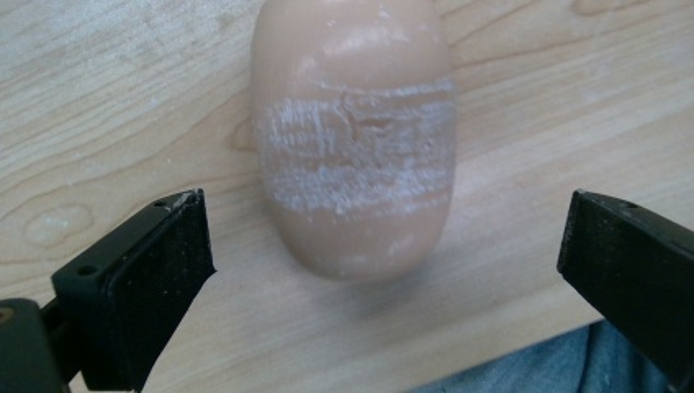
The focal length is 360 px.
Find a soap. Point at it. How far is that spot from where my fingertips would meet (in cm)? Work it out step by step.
Where the fingertips would meet: at (378, 203), depth ≈ 11.2 cm
Soap: at (352, 130), depth ≈ 9.2 cm
Forward = object depth − fingertip depth = 9.2 − 11.2 = -2.0 cm
Right of the fingertips ≈ -0.8 cm
Down from the fingertips ≈ -1.9 cm
Straight-line distance = √(forward² + right² + down²) = √((-2.0)² + (-0.8)² + (-1.9)²) = 2.9 cm
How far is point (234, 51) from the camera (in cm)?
10.7
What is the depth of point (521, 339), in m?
0.154
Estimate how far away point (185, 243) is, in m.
0.080
